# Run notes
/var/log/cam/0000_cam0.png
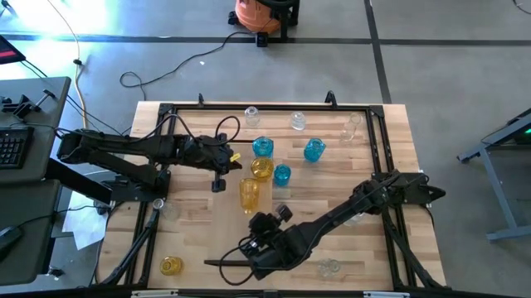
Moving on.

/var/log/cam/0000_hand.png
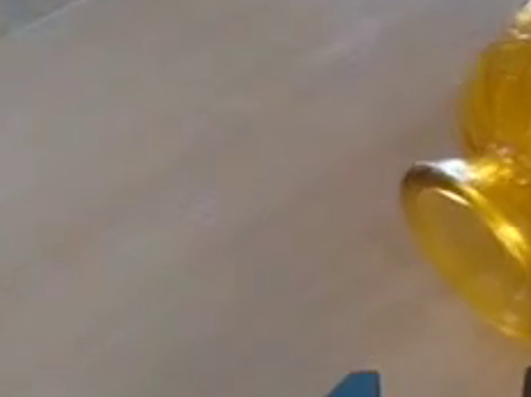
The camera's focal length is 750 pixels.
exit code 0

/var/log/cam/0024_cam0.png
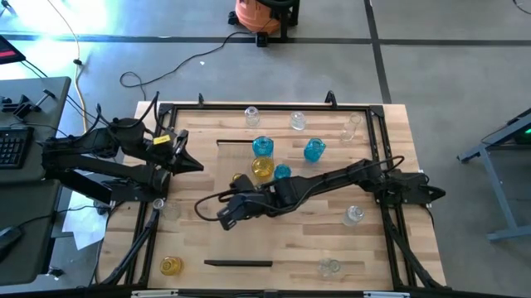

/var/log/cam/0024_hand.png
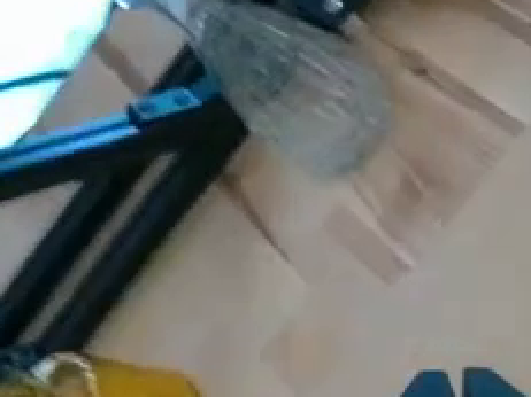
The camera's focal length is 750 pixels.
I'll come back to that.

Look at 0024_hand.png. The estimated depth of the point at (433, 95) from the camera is 39 centimeters.
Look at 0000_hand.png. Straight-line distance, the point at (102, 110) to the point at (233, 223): 4 centimeters.
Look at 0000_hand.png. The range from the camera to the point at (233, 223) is 16 centimeters.
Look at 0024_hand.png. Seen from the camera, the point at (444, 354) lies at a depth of 18 centimeters.
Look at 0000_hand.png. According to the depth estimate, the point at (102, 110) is 18 centimeters from the camera.
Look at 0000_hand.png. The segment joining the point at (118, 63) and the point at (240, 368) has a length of 8 centimeters.
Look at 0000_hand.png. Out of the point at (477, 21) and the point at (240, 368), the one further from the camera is the point at (477, 21).
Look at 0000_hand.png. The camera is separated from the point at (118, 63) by 19 centimeters.
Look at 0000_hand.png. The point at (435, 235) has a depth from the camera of 14 centimeters.
